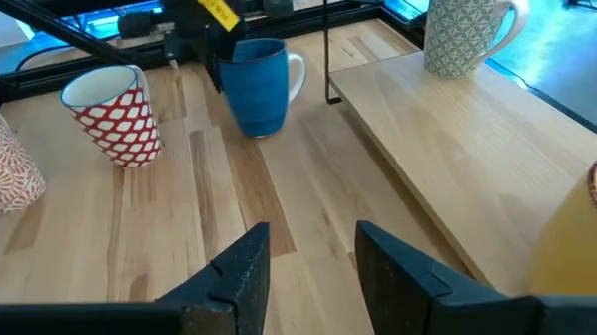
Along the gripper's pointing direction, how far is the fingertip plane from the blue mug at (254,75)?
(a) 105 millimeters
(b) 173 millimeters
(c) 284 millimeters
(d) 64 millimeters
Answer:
c
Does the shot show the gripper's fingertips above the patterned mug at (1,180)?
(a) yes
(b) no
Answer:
b
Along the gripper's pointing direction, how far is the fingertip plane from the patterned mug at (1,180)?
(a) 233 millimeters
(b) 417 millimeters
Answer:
a
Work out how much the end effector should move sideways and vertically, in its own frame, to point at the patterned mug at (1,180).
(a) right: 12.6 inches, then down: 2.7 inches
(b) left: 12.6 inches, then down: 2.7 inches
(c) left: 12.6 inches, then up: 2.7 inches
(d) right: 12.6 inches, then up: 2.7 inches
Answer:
b
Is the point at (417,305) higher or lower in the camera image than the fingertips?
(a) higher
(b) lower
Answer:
b
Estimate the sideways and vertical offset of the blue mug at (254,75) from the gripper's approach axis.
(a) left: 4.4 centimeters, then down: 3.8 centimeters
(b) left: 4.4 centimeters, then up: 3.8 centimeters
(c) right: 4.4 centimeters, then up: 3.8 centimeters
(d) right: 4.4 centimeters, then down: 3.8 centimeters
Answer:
b
